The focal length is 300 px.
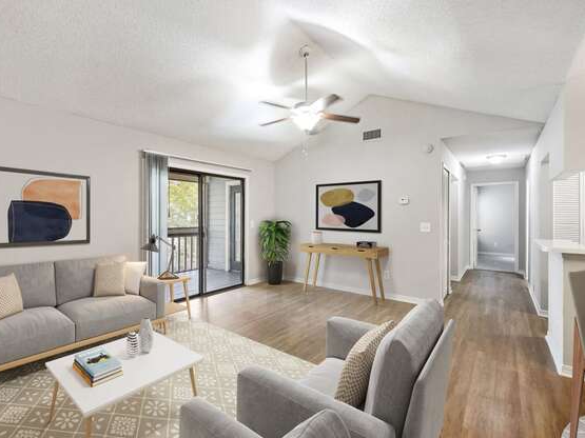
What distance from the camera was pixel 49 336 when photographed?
8.37ft

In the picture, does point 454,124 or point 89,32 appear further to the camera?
point 454,124

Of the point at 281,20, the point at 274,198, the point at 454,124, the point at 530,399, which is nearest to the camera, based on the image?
the point at 530,399

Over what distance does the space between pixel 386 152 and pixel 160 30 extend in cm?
345

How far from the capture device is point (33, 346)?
8.10ft

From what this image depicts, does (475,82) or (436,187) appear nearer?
(475,82)

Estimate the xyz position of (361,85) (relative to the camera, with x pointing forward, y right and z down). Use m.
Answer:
(4.34, 1.00, -1.94)

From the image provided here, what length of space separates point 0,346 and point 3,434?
73 cm

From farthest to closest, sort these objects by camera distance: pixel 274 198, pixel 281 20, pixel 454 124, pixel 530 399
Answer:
pixel 274 198 → pixel 454 124 → pixel 281 20 → pixel 530 399

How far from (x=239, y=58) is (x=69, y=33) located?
1470mm

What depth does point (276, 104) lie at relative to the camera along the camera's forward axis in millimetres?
3139

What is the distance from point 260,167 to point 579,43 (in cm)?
470

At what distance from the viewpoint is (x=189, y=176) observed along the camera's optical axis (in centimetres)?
483

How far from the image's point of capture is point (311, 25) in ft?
9.47

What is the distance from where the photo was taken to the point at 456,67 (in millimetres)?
2709

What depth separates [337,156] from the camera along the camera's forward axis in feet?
17.5

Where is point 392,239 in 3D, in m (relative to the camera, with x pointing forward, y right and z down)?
(4.73, 1.60, 0.33)

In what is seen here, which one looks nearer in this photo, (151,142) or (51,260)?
(51,260)

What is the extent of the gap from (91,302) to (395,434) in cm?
308

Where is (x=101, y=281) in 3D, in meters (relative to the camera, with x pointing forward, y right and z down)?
(3.28, -2.06, 0.68)

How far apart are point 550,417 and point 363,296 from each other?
298 cm

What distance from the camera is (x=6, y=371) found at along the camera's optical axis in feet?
8.41

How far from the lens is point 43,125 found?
327 cm
